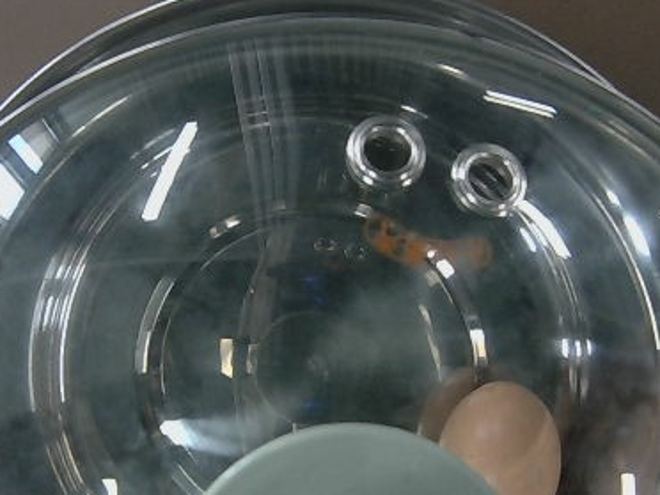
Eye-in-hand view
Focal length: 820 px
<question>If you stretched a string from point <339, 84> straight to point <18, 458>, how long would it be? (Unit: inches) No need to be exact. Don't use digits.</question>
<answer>five inches</answer>
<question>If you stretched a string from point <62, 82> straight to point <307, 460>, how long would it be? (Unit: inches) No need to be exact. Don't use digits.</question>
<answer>four inches</answer>
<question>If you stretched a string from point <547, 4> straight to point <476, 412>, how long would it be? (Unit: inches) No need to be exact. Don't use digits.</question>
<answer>eight inches</answer>
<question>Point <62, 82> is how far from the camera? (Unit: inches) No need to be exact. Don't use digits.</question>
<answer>seven inches</answer>
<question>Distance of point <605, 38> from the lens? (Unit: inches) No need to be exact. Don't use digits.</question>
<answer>fourteen inches</answer>
